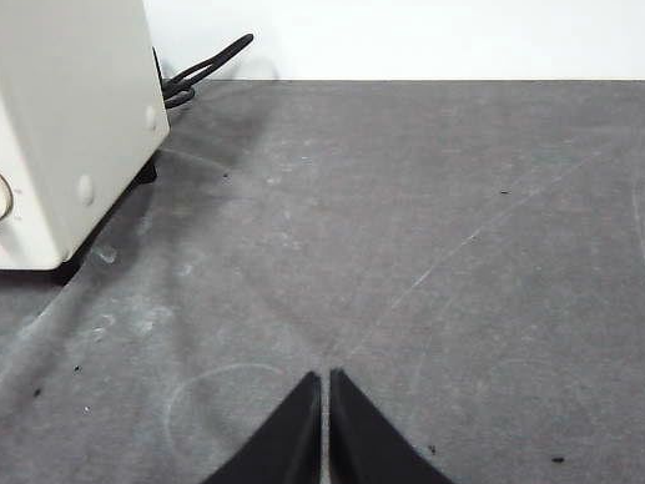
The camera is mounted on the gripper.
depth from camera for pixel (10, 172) 0.293 meters
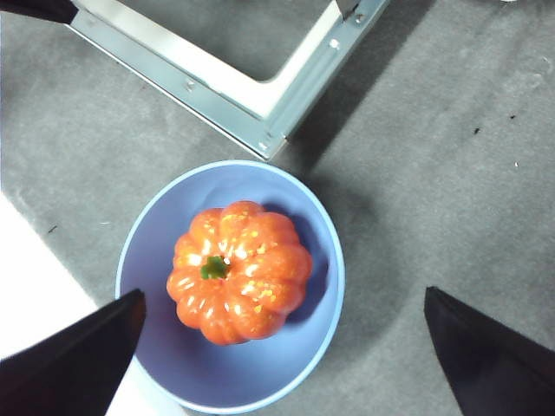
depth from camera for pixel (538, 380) 0.074 meters
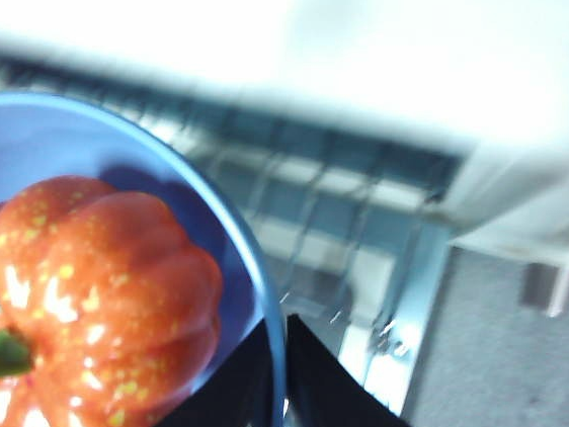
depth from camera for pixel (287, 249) 0.259 meters
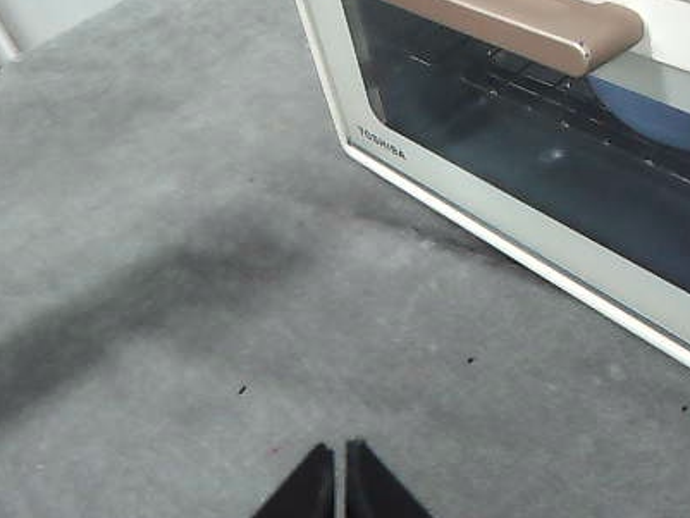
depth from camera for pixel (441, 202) 0.456 meters
